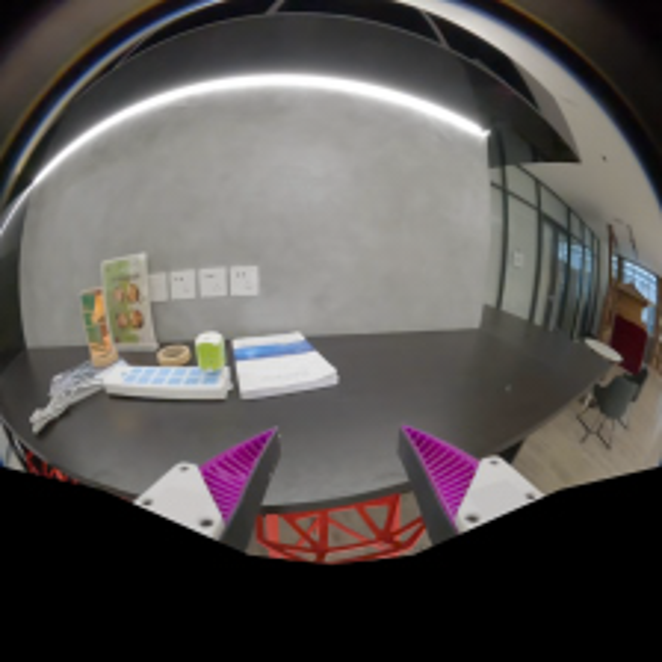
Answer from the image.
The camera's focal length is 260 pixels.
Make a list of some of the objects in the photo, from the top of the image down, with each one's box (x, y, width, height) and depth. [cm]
green and white box: [100, 254, 60, 98]; 59.7 cm
white wall socket: [231, 266, 29, 30]; 74.9 cm
white wall socket: [198, 266, 30, 32]; 72.8 cm
white wall socket: [171, 269, 24, 29]; 70.0 cm
white wall socket: [148, 272, 20, 29]; 68.3 cm
white paper stack: [233, 331, 107, 68]; 60.0 cm
green and white box: [195, 331, 30, 41]; 48.2 cm
tape roll: [157, 346, 35, 20]; 65.0 cm
white power strip: [103, 366, 130, 33]; 44.6 cm

